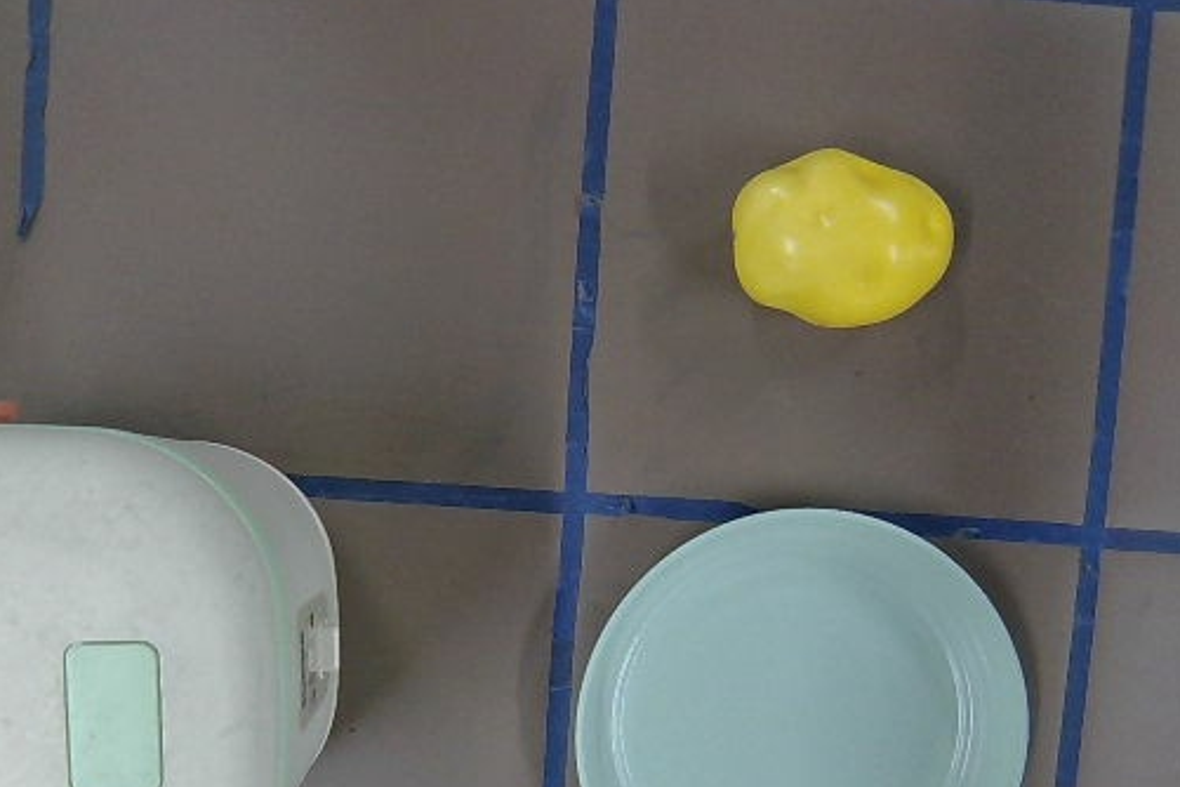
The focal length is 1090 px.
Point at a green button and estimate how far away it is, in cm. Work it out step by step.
Position in the image: (111, 675)
Opposite edges: (69, 722), (158, 719)
Apparent size = sqrt((158 - 69)^2 + (722 - 719)^2) = 89 px
True size: about 2.5 cm
Depth = focal length * true size / apparent size = 1090 * 2.5 / 89 = 30.6 cm
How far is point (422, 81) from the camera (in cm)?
47.8
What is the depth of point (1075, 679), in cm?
50.7
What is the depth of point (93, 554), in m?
0.31
